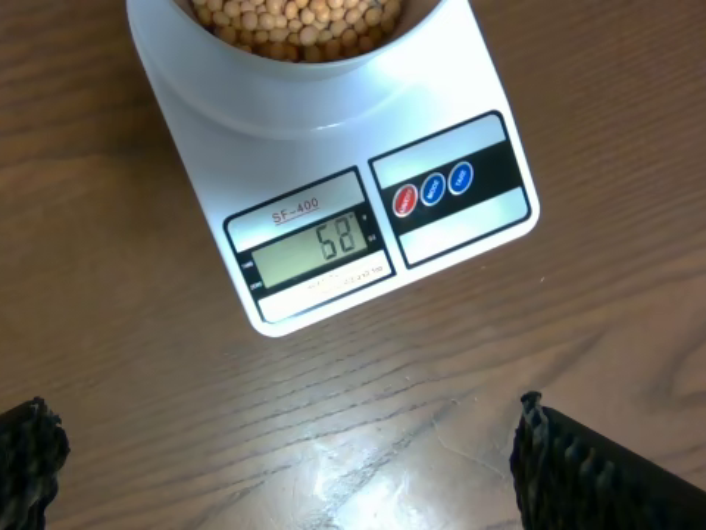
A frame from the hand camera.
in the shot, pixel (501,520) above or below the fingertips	Below
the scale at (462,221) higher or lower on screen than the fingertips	Higher
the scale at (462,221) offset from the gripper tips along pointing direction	0.14 meters
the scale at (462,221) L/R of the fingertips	Right
